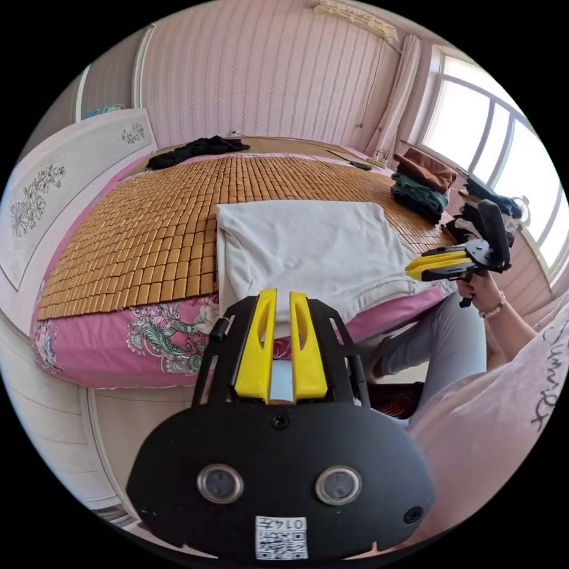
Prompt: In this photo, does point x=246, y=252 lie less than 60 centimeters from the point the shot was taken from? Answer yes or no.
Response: Yes

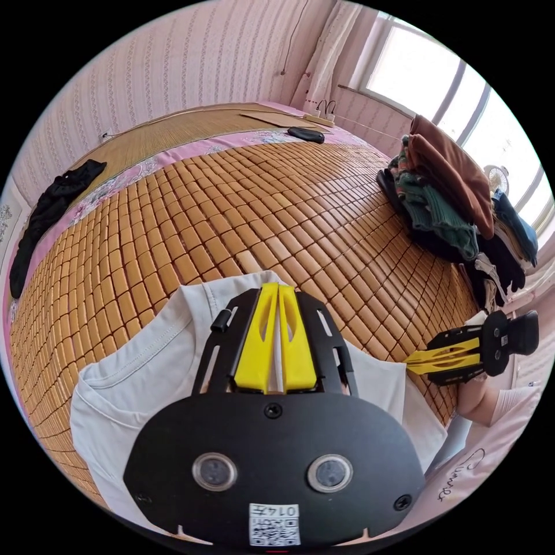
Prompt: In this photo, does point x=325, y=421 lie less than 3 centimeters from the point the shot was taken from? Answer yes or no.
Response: No

